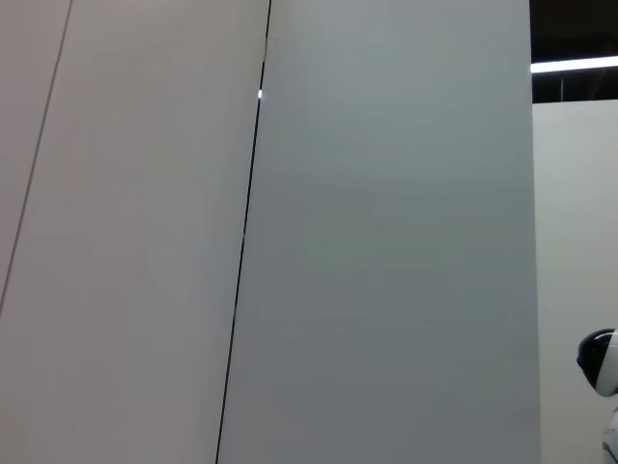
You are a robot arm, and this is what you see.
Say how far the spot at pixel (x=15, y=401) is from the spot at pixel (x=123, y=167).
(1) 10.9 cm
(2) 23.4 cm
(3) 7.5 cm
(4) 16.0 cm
(2)
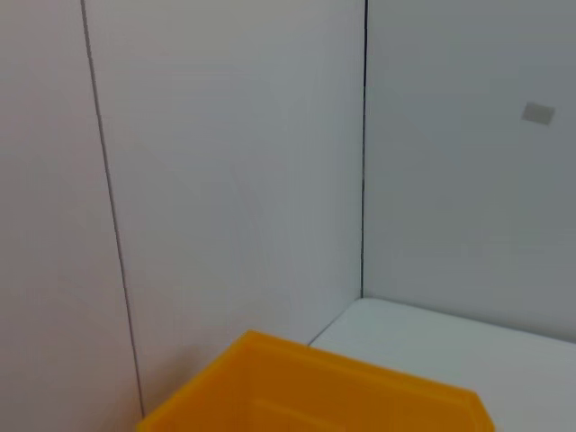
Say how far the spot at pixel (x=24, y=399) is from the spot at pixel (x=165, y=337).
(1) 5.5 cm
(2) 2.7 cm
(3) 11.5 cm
(3)
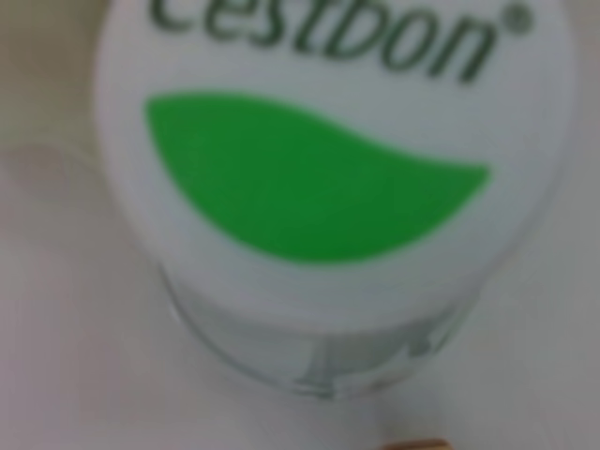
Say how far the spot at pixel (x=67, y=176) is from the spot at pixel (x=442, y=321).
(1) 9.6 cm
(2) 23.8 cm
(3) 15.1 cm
(3)
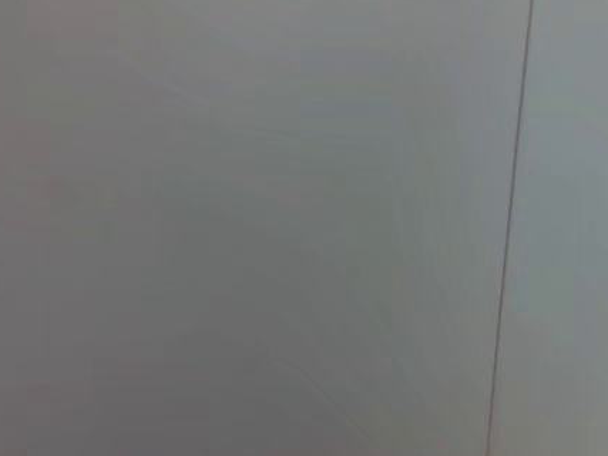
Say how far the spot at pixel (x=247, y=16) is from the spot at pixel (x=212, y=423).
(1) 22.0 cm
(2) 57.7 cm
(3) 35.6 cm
(1)
